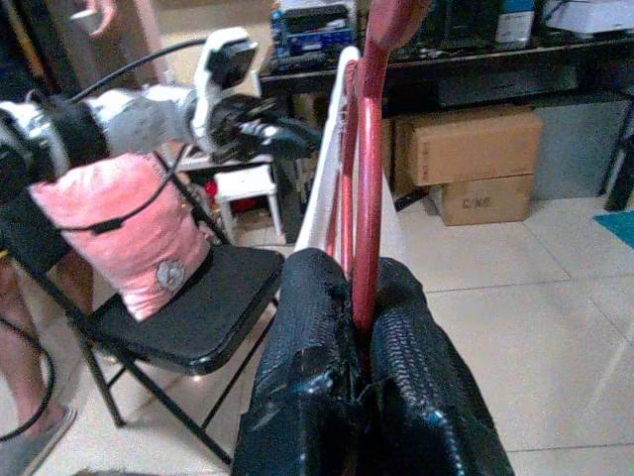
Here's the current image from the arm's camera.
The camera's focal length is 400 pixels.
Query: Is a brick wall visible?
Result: no
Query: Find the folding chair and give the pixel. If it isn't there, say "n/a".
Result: (189, 317)
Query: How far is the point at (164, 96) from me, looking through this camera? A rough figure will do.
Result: The point at (164, 96) appears at a camera distance of 41 cm.
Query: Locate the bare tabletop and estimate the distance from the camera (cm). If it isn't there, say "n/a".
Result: n/a
